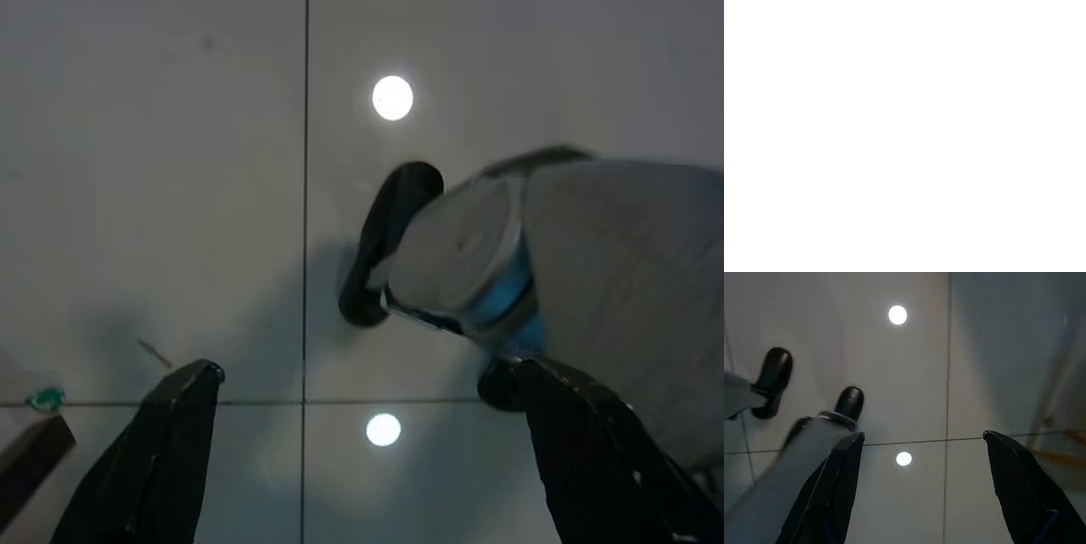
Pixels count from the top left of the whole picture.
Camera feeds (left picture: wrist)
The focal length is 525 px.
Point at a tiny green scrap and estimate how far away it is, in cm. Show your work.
Position in the image: (43, 396)
Endpoints: (25, 400), (64, 400)
Apparent span = 64 - 25 = 39 px
Real span ≈ 4.1 cm
Distance from the camera = focal length × real span / apparent span = 525 × 4.1 / 39 = 55.2 cm
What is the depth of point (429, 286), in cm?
25.0
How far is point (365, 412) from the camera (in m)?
0.614
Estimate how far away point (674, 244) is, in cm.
12.6
